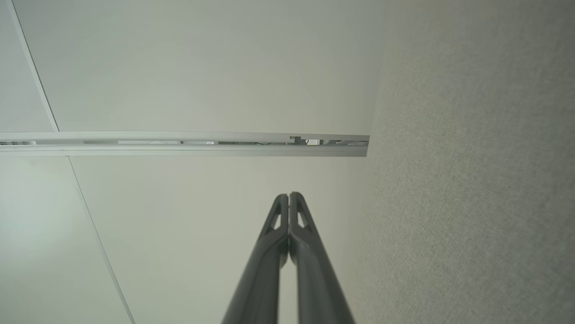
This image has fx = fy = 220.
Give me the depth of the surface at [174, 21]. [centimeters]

Approximately 54.5 cm

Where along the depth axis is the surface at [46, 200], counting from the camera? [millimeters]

Approximately 671 mm

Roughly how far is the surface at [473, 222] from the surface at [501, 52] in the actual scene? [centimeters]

Approximately 12.1 cm

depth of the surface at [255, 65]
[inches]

Approximately 24.1 in

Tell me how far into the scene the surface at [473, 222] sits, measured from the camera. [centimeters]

Approximately 16.1 cm

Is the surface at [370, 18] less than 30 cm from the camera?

Nope

